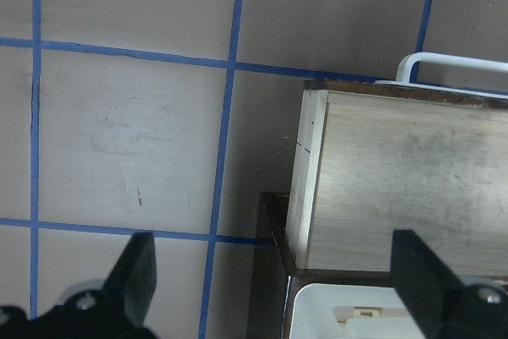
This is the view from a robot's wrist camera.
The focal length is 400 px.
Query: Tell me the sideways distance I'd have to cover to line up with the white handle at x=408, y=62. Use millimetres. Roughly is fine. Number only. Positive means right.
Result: +132
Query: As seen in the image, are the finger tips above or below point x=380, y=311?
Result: above
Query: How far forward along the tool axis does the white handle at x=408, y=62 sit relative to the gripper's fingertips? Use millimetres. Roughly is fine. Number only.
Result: 219
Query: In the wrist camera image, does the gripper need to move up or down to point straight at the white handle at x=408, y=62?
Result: up
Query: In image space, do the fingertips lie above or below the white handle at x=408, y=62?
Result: below
